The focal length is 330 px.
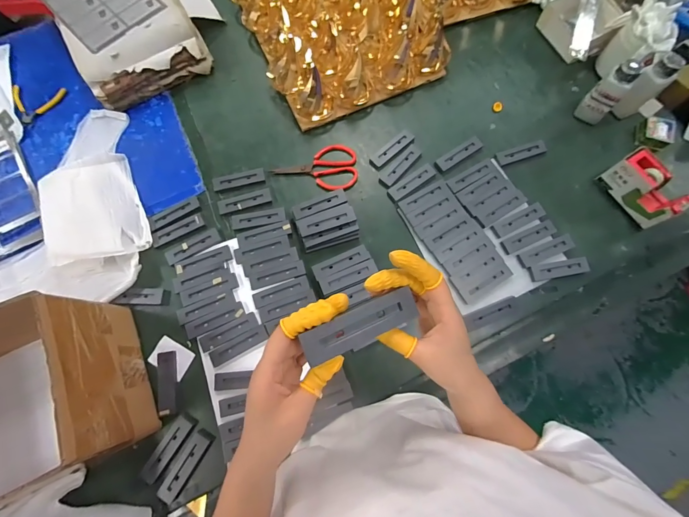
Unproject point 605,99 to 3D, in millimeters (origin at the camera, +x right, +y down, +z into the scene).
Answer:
(514, -314, 651)

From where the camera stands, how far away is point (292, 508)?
306 millimetres

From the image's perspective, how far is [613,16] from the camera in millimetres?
712

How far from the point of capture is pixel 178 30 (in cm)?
70.1

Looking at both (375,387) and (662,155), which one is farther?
(662,155)

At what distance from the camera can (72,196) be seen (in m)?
0.647

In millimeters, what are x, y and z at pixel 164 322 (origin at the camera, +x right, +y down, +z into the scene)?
(-340, 121, 623)

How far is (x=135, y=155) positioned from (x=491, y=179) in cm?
76.2

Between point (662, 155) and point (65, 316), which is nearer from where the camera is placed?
point (65, 316)

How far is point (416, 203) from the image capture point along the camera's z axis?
672mm

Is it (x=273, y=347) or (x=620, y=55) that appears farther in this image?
(x=620, y=55)

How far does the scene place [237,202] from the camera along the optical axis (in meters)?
0.685

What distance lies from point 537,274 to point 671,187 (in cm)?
36.9

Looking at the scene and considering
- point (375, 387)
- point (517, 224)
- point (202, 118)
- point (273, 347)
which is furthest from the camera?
point (202, 118)

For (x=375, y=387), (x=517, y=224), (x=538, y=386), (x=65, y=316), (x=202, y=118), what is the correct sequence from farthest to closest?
(x=538, y=386), (x=202, y=118), (x=517, y=224), (x=375, y=387), (x=65, y=316)

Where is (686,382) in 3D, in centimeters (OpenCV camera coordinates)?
(127.5, 46.1, 122.9)

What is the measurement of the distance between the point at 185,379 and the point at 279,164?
45.9 centimetres

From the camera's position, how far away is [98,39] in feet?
2.337

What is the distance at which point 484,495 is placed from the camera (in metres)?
0.254

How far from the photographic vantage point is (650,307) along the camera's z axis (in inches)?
51.68

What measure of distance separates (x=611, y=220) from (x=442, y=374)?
61.3 cm

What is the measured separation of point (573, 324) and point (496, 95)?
0.512 metres

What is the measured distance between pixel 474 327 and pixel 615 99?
531 millimetres
